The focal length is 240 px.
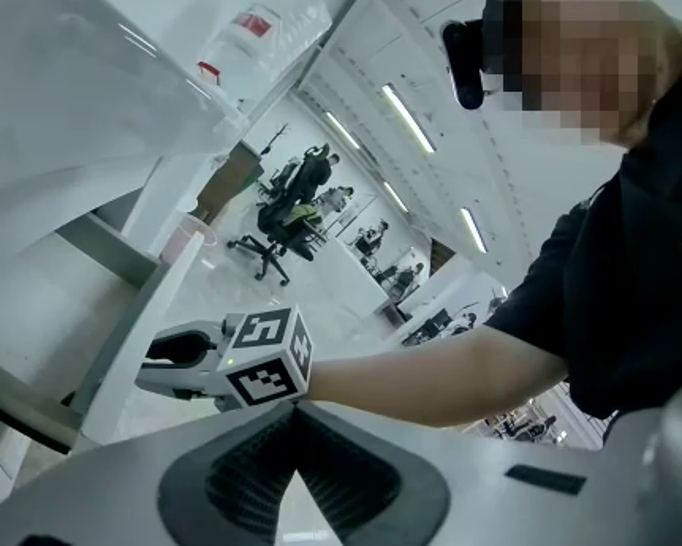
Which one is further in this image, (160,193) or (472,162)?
(472,162)

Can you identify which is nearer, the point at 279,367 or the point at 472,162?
the point at 279,367

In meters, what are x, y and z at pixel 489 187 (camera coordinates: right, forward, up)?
(2.414, 3.592, 1.365)

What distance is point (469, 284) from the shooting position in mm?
5494

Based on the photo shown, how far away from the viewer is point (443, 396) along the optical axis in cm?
24.0

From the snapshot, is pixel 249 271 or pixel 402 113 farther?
pixel 402 113

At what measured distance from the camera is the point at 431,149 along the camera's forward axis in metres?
3.477

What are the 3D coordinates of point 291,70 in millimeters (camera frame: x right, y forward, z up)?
(-755, 3735, 3851)

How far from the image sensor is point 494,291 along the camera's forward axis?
5.475 m

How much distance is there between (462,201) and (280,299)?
442.6 centimetres

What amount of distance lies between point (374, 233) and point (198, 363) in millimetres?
5366

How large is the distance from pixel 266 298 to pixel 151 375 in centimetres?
171.3

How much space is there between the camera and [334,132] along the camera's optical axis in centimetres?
544.3

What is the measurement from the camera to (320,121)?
530.9cm

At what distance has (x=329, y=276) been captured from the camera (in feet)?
12.490

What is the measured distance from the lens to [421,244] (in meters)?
5.953

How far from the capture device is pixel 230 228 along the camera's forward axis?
2372mm

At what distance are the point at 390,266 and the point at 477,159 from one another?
120.62 inches

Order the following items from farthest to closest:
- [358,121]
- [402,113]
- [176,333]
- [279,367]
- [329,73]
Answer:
1. [358,121]
2. [329,73]
3. [402,113]
4. [176,333]
5. [279,367]

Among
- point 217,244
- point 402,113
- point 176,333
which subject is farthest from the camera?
point 402,113

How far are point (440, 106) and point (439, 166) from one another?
1600mm

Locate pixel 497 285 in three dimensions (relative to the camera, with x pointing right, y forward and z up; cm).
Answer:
(379.7, 548.1, -26.5)

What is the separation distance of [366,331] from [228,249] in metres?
2.475
